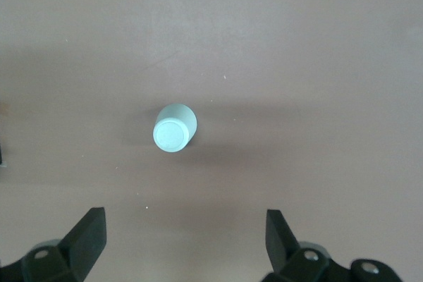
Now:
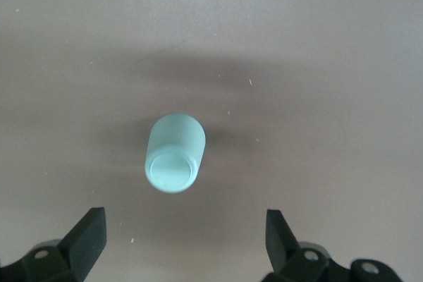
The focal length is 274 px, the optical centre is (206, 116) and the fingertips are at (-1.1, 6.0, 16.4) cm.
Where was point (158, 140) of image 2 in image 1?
[162, 117]
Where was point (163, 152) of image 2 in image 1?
[166, 122]
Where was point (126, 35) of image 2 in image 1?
[136, 50]
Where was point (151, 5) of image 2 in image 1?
[153, 30]
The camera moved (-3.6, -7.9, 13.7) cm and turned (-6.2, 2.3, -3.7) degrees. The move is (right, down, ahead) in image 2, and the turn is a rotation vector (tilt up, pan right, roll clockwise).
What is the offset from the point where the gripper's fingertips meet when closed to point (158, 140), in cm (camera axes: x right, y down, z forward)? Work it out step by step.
In image 1: (162, 117)
Lens distortion: small
Corrected for the turn = (162, 117) rotated by (6.2, -2.3, 3.7) degrees = (151, 84)
Shift in y = 84 − 140 = -56 px
Pixels from centre = 84 − 116 = -32 px
Depth = (focal length × move down − pixels from centre × move ahead) ÷ shift = (274 × (-7.9) − (-32) × 13.7) ÷ (-56) = (-2164.6 − (-438.4)) ÷ (-56) = -1726.2 ÷ (-56) = 30.8 cm
Right of the camera = (x − centre x) × depth ÷ focal length = (158 − 206) × 30.8 ÷ 274 = -5.4 cm
Down from the camera = (y − centre y) × depth ÷ focal length = (140 − 116) × 30.8 ÷ 274 = 2.7 cm
From the fingertips = (right, down, depth) − fingertips = (-5.4, 2.7, 30.8) − (-1.1, 6.0, 16.4) = (-4.3, -3.3, 14.4) cm
Between the fingers? no
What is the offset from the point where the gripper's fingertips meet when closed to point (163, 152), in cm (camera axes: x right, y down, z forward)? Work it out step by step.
In image 1: (166, 122)
Lens distortion: small
Corrected for the turn = (166, 122) rotated by (6.2, -2.3, 3.7) degrees = (155, 89)
Shift in y = 89 − 152 = -63 px
Pixels from centre = 89 − 116 = -27 px
Depth = (focal length × move down − pixels from centre × move ahead) ÷ shift = (274 × (-7.9) − (-27) × 13.7) ÷ (-63) = (-2164.6 − (-369.9)) ÷ (-63) = -1794.7 ÷ (-63) = 28.5 cm
Right of the camera = (x − centre x) × depth ÷ focal length = (163 − 206) × 28.5 ÷ 274 = -4.5 cm
Down from the camera = (y − centre y) × depth ÷ focal length = (152 − 116) × 28.5 ÷ 274 = 3.7 cm
From the fingertips = (right, down, depth) − fingertips = (-4.5, 3.7, 28.5) − (-1.1, 6.0, 16.4) = (-3.4, -2.3, 12.1) cm
Between the fingers? no
